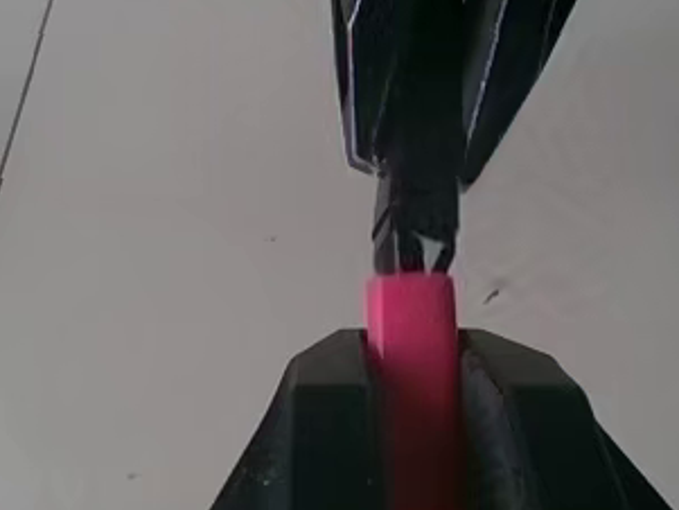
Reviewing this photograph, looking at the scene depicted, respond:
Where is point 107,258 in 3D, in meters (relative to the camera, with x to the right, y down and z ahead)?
(-0.067, 0.001, 0.254)

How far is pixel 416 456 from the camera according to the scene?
0.09 metres

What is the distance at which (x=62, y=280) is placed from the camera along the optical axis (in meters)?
0.25

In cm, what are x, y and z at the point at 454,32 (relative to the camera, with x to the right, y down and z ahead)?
(1.5, -2.9, 11.9)

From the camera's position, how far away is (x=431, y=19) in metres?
0.12

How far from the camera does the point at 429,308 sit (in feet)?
0.31

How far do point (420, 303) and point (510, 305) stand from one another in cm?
13.0

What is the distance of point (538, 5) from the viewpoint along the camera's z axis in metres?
0.11

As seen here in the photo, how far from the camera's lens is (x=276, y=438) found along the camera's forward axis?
0.07m

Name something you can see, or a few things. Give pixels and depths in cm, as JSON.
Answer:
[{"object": "red cap", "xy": [413, 420], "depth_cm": 9.1}]

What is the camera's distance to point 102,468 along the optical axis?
21.3cm

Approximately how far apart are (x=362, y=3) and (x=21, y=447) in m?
0.16

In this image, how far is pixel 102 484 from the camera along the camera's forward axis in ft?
0.69
